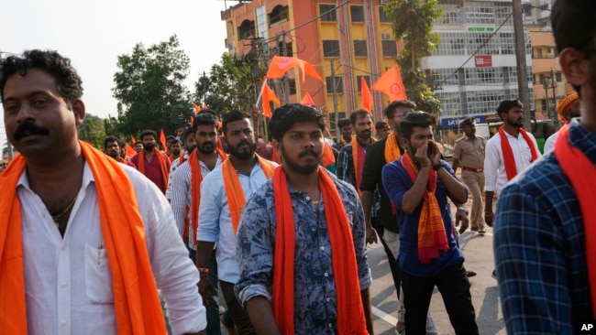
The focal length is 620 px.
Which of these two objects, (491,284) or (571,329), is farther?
(491,284)

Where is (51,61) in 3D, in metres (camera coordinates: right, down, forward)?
(-1.00, -0.43, 2.53)

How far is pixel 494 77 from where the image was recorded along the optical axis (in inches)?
2235

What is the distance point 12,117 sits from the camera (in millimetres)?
2410

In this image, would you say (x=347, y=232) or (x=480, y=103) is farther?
(x=480, y=103)

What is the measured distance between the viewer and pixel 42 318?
231 cm

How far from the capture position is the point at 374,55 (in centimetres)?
5212

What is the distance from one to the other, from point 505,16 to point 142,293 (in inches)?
2393

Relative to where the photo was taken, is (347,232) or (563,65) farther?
(347,232)

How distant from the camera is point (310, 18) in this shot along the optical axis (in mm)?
49312

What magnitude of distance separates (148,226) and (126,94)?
168 feet

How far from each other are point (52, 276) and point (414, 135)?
282 centimetres

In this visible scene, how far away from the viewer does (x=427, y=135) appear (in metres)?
4.45

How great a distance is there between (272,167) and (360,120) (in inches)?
97.8

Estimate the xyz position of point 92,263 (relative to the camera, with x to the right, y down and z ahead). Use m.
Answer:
(-0.79, 0.37, 2.38)

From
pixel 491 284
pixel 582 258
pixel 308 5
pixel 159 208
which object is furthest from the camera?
pixel 308 5

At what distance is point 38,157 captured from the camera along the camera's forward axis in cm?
241

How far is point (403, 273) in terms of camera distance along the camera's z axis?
14.6ft

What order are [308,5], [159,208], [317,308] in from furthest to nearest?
[308,5], [317,308], [159,208]

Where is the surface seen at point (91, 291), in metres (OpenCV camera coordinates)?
(-0.78, 0.47, 2.36)

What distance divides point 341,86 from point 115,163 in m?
48.9

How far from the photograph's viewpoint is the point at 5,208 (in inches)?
94.3

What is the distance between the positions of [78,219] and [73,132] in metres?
0.37
